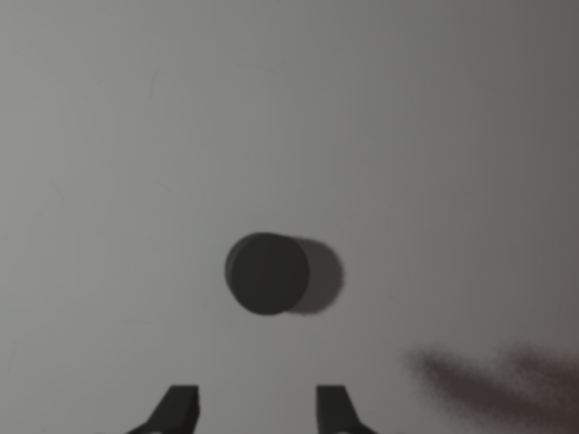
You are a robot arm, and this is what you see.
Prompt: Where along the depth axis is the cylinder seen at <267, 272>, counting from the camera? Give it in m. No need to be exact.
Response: 0.22 m

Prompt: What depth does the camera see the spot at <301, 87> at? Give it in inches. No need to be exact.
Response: 10 in

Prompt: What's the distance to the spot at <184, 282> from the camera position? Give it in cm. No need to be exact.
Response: 23 cm

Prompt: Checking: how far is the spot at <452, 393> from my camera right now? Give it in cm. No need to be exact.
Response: 29 cm

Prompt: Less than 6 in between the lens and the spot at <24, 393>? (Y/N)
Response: N

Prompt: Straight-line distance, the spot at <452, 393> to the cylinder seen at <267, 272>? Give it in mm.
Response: 187 mm

